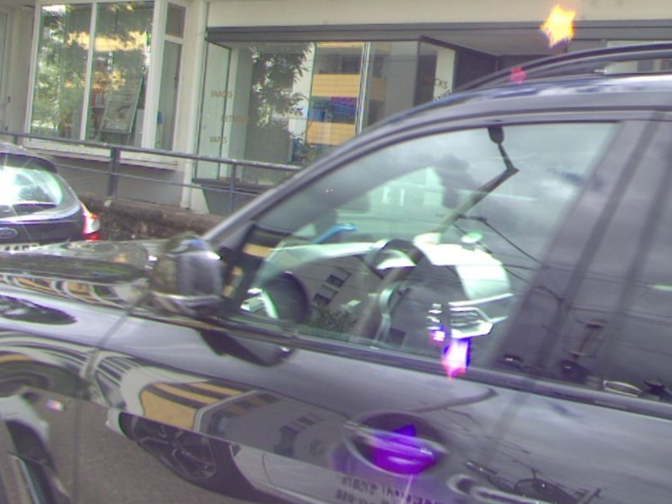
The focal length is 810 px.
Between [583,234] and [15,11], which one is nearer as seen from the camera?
[583,234]

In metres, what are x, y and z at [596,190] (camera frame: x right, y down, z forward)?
(0.48, -0.11, 1.44)

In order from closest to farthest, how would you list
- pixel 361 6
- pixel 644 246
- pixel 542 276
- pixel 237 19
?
pixel 644 246 < pixel 542 276 < pixel 361 6 < pixel 237 19

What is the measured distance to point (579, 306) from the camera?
9.91 ft

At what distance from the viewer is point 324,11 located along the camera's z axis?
10.7 metres

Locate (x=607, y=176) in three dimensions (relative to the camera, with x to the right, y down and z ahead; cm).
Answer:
(48, -13, 139)

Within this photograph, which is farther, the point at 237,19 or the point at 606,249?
the point at 237,19

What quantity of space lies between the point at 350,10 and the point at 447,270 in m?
8.69

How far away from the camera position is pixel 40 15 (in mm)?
13930

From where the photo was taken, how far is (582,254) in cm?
143

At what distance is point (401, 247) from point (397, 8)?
8369 millimetres

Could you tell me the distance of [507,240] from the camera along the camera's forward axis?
10.3 feet

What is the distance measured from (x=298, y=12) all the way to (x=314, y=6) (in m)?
0.27

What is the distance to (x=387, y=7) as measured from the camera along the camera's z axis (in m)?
10.1

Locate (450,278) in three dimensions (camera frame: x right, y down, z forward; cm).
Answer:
(32, 7, 220)

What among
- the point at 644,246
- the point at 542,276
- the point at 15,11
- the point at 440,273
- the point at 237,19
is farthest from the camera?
the point at 15,11

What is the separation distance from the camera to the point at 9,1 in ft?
47.3

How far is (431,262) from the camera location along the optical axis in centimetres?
220

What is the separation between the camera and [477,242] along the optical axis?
333 centimetres

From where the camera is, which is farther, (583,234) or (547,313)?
(547,313)

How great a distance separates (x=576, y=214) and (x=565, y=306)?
177 centimetres

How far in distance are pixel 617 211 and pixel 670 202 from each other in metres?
0.09

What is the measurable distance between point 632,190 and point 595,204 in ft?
0.29
